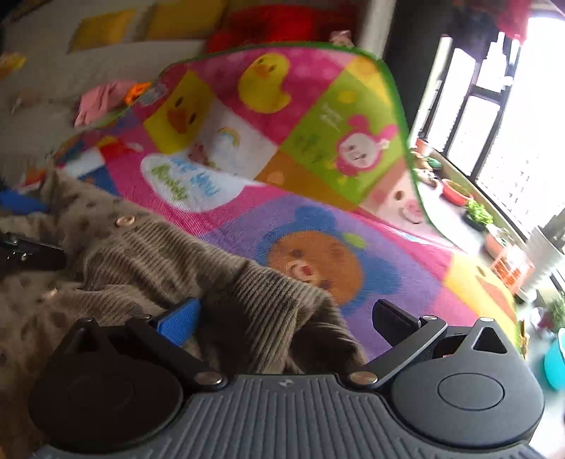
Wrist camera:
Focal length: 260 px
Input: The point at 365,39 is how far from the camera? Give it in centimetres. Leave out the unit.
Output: 63.2
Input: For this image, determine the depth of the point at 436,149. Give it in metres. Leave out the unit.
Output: 2.763
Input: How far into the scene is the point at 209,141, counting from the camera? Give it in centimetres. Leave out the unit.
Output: 50.7
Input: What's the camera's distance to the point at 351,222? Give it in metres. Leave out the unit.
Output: 0.278
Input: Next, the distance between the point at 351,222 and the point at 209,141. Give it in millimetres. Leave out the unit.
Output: 374
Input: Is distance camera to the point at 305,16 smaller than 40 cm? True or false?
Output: False.
